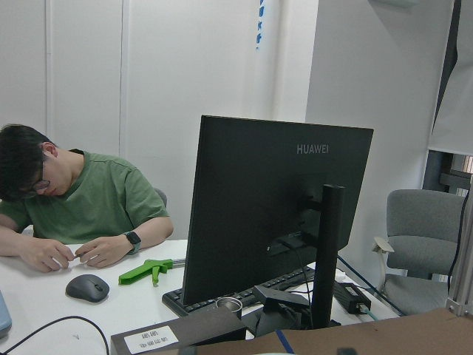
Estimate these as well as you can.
From the camera's viewpoint, on which side of the mouse is the black Huawei monitor located: right or left?
Options: left | right
right
If the aim is to nudge the black Huawei monitor so it ends up nearer the mouse, should the gripper contact the black Huawei monitor on its left or right side from the camera's perspective?
Options: right | left
right
Of two statements, 'the green shirt at <111, 199> is left of the centre' and 'the green shirt at <111, 199> is right of the centre', which is true, the first or the second?
Options: the first | the second
the first
